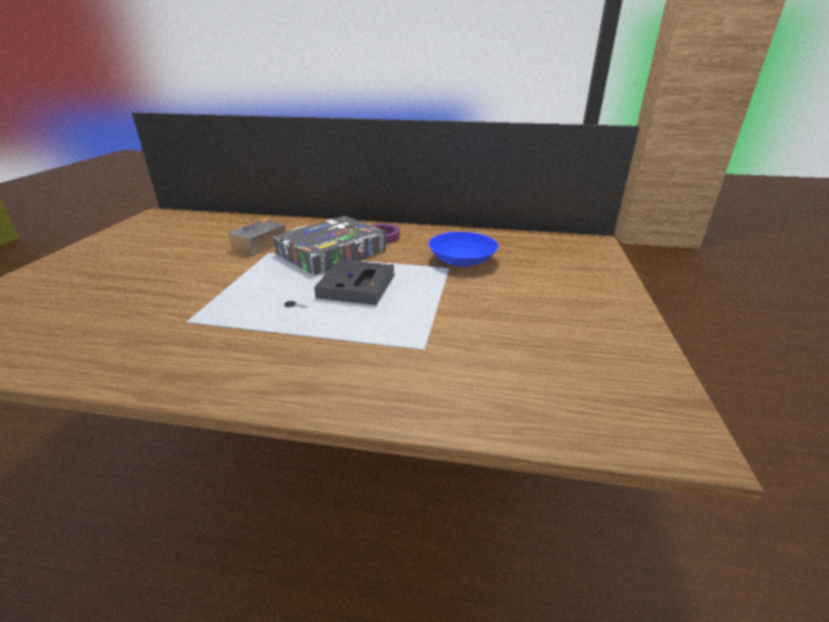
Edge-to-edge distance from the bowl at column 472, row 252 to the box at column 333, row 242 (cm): 12.6 centimeters
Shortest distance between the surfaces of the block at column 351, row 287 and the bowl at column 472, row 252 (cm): 11.2 centimeters
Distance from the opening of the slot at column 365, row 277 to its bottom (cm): 2.2 centimeters
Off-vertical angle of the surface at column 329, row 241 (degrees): 89°
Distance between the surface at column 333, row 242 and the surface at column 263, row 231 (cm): 22.7 centimeters
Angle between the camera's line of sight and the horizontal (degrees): 30°
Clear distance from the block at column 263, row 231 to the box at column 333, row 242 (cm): 4.8 centimeters
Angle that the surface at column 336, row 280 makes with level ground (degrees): 3°
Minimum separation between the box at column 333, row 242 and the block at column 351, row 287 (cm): 1.6 centimeters
